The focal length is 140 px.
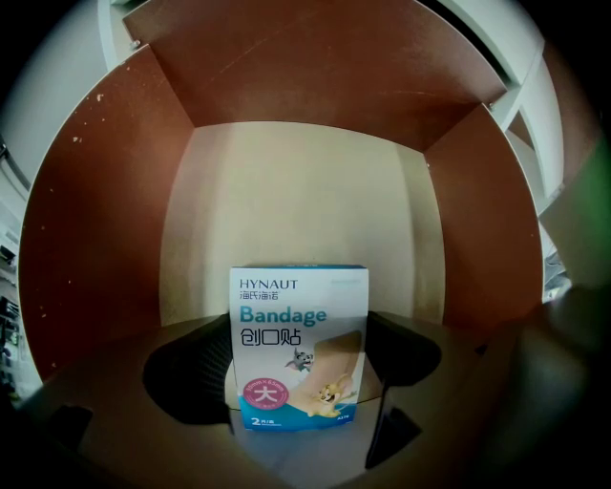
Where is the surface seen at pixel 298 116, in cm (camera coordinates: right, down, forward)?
(-0.5, -12.3, 11.0)

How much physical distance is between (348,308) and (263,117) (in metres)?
0.184

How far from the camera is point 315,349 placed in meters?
0.092

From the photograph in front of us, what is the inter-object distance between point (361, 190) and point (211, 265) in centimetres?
13.5

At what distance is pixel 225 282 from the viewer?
9.6 centimetres

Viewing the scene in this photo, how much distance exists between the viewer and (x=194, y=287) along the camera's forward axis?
0.093 metres

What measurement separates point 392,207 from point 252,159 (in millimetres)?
131

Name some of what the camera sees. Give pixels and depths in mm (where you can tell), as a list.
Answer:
- blue-white cardboard bandage box (298, 320): 92 mm
- open brown wooden drawer (96, 240)

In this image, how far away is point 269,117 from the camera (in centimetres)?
11.0

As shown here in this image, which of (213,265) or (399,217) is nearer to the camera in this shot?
(213,265)

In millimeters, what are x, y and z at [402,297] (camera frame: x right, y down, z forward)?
(86, 46, 108)

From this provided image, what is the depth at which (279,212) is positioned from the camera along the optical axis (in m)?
0.105

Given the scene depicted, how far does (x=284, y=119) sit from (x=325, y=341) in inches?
7.76

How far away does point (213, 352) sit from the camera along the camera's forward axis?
6.8 cm

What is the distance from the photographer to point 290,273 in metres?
0.095

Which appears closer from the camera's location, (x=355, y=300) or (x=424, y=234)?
(x=355, y=300)

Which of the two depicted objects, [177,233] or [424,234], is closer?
[177,233]

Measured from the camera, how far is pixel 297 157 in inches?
4.42
